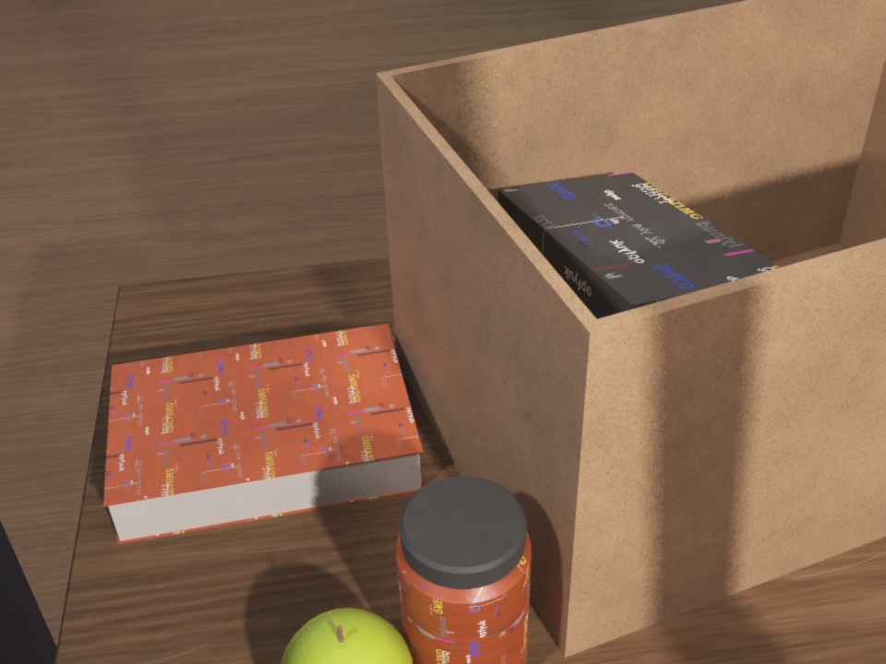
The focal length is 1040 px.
[request] Of the jar at (464, 574) and the book at (257, 432), which is a longer way from the camera?
[reply] The book.
[request] What's the range from the camera to the point at (51, 469)? Roughly is fine.
[reply] About 152 cm.
[request] Does the point at (806, 452) sit beyond the 30 cm mark from the camera?
[reply] Yes.
[request] Give an estimate of the distance between the point at (700, 545) and the jar at (464, 574). Roughly is fine.
[reply] About 14 cm.
[request] In this picture, how far from the camera is the point at (573, 66)? Roughly is fine.
[reply] About 64 cm.
[request] Kindly provide the distance between the book at (257, 432) and the point at (454, 621). Roughly is fine.
[reply] About 21 cm.
[request] What depth does the camera see the point at (700, 545) at? Roughly is fine.
[reply] About 53 cm.
[request] Guess how far the point at (570, 215) is from the lens. Roughly is fine.
[reply] About 61 cm.
